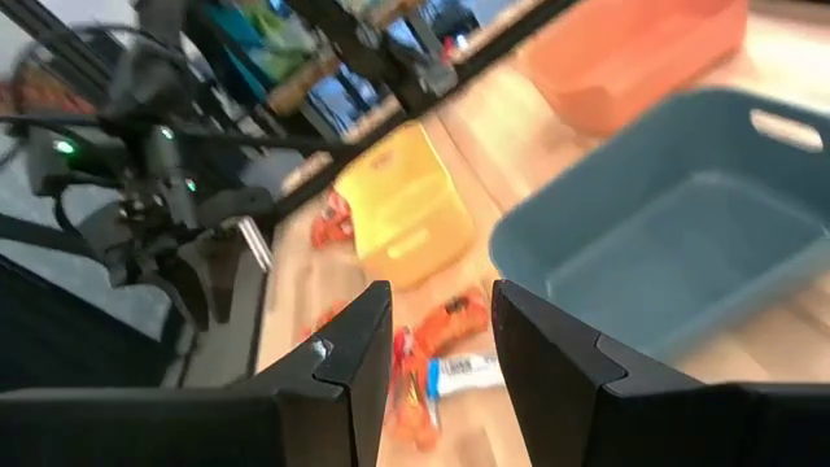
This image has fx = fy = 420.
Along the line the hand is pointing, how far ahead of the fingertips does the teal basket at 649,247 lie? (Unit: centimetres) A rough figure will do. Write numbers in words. Twenty-one centimetres
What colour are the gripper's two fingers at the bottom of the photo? They are black.
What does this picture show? A black gripper is held over a wooden table with plastic bins and some small orange and white items on it, while dark robotic equipment stands off to the left.
